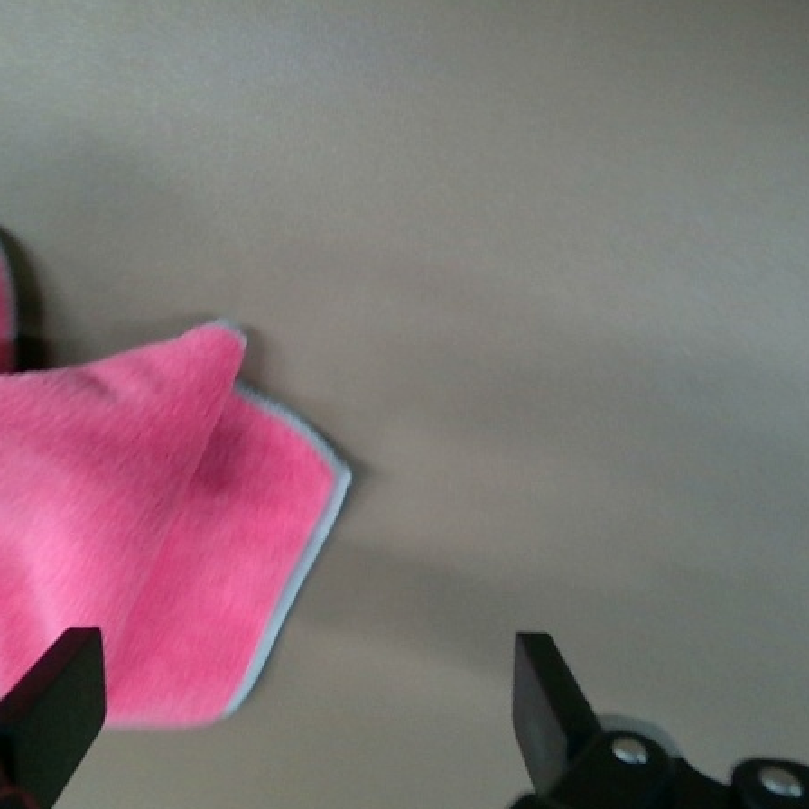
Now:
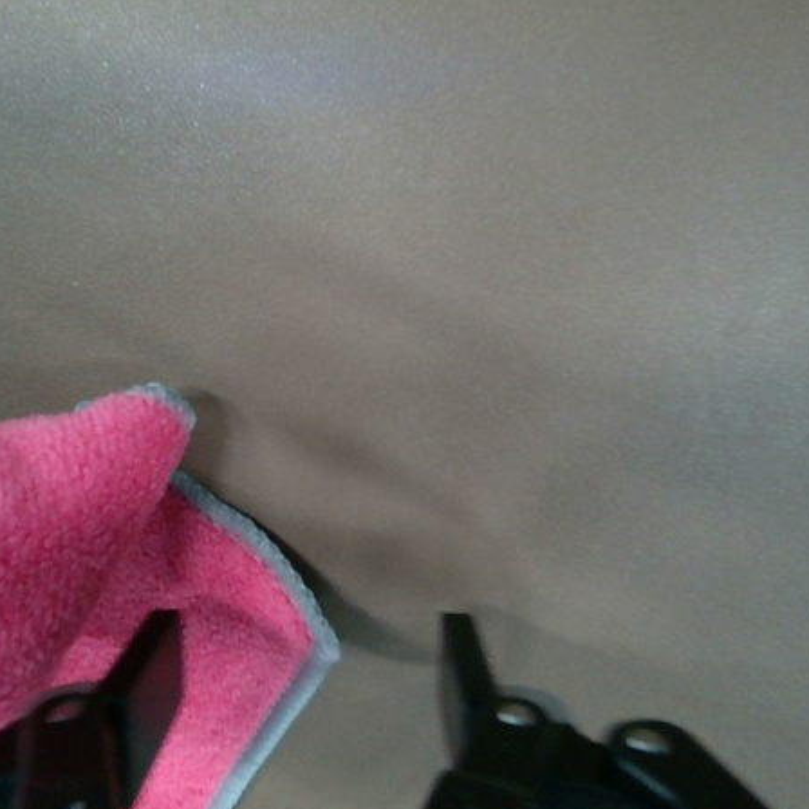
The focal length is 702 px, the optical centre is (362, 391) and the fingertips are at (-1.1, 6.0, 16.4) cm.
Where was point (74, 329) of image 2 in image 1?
[162, 292]
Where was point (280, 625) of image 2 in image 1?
[311, 475]
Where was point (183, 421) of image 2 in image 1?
[240, 341]
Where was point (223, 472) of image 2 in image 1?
[266, 377]
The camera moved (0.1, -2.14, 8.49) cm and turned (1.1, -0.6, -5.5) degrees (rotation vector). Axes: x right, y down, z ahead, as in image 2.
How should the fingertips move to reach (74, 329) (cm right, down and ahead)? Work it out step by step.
Same point in image 1: (162, 292)
Lens distortion: small
With the camera's turn undone = (162, 292) rotated by (-1.1, 0.6, 5.5) degrees = (180, 288)
Parallax in x = 180 - 74 = 106 px
Pixels from centre = 180 - 362 = -182 px
Depth = (focal length * move right - pixels from centre * move ahead) / parallax = (702 * 0.1 - (-182) * 8.49) / 106 = (70.2 - (-1545.18)) / 106 = 1615.38 / 106 = 15.2 cm
Right of the camera = (x - centre x) * depth / focal length = (74 - 362) * 15.2 / 702 = -6.2 cm
Down from the camera = (y - centre y) * depth / focal length = (329 - 391) * 15.2 / 702 = -1.3 cm
From the fingertips = (right, down, depth) - fingertips = (-6.2, -1.3, 15.2) - (-1.1, 6.0, 16.4) = (-5.1, -7.3, -1.2) cm
Would the fingertips close on that exact spot? no
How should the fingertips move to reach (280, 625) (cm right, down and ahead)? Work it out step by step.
Same point in image 1: (311, 475)
Lens distortion: small
With the camera's turn undone = (311, 475) rotated by (-1.1, 0.6, 5.5) degrees = (310, 484)
Parallax in y = 484 - 625 = -141 px
Pixels from centre = 484 - 391 = 93 px
Depth = (focal length * move down - pixels from centre * move ahead) / parallax = (702 * (-2.14) - 93 * 8.49) / (-141) = (-1502.28 - 789.57) / (-141) = -2291.85 / (-141) = 16.3 cm
Right of the camera = (x - centre x) * depth / focal length = (280 - 362) * 16.3 / 702 = -1.9 cm
Down from the camera = (y - centre y) * depth / focal length = (625 - 391) * 16.3 / 702 = 5.4 cm
From the fingertips = (right, down, depth) - fingertips = (-1.9, 5.4, 16.3) - (-1.1, 6.0, 16.4) = (-0.8, -0.6, -0.1) cm
Would the fingertips close on that exact spot? yes
